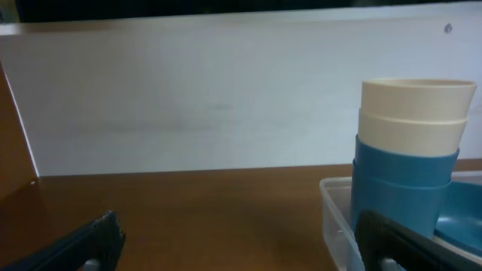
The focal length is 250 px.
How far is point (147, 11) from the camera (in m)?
0.590
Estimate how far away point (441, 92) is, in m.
0.199
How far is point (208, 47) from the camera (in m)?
0.561
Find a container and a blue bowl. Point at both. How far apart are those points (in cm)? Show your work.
Container: at (410, 138), depth ~ 21.4 cm
Blue bowl: at (404, 169), depth ~ 22.3 cm
Offset across the image ~ 2.9 cm
Depth offset = 22.3 - 21.4 = 0.9 cm
Distance = sqrt(offset across the image**2 + depth offset**2) = sqrt(2.9**2 + 0.9**2) = 3.0 cm
